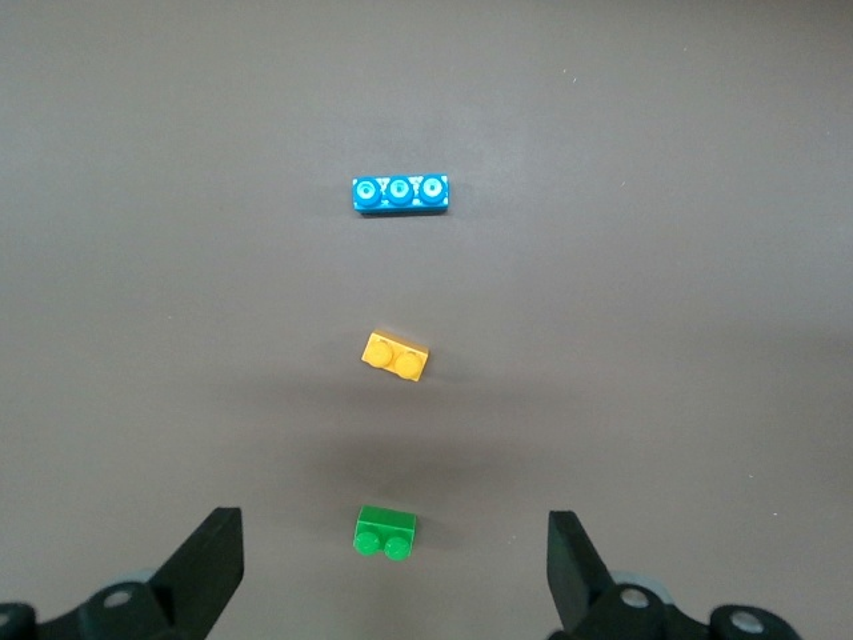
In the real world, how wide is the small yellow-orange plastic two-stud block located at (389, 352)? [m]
roughly 0.037 m
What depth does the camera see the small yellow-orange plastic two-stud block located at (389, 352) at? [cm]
roughly 52.0 cm
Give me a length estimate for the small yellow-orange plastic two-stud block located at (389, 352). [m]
roughly 0.062 m
